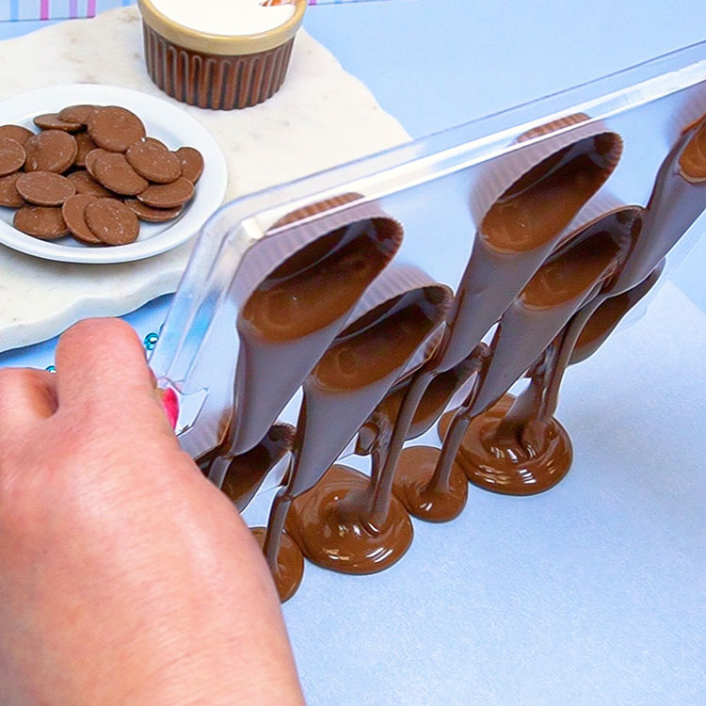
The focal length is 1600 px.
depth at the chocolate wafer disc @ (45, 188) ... 26 inches
